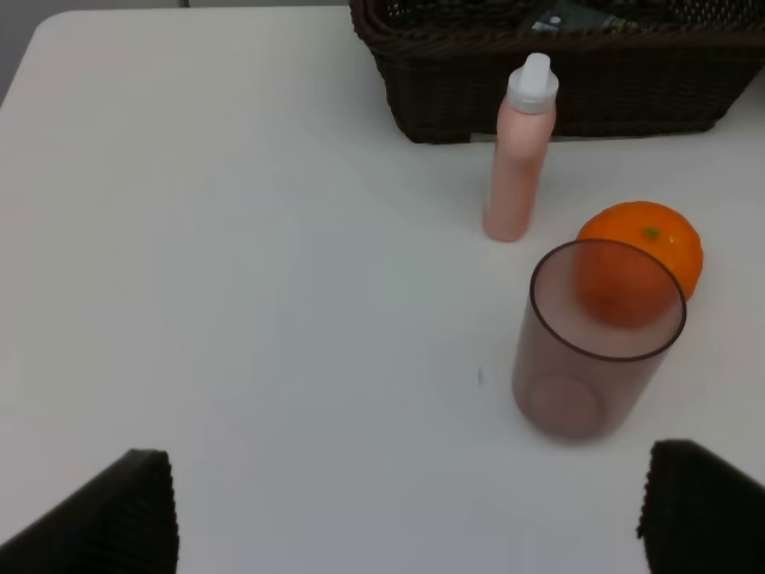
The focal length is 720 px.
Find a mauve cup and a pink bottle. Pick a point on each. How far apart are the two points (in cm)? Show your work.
Mauve cup: at (604, 317), depth ~ 37.9 cm
Pink bottle: at (527, 110), depth ~ 41.2 cm
Difference in the image plane ~ 12.0 cm
Depth difference = 41.2 - 37.9 = 3.3 cm
Distance = sqrt(difference in the image plane**2 + depth difference**2) = sqrt(12.0**2 + 3.3**2) = 12.4 cm
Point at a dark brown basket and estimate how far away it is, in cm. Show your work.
Position in the image: (671, 74)
Opposite edges: (380, 71), (756, 71)
Size in pixels = 756 - 380 = 376 px
Physical size ~ 24.8 cm
Depth = focal length * physical size / size in pixels = 720 * 24.8 / 376 = 47.5 cm
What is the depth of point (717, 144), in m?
0.542
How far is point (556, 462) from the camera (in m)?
0.396
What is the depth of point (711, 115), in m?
0.527
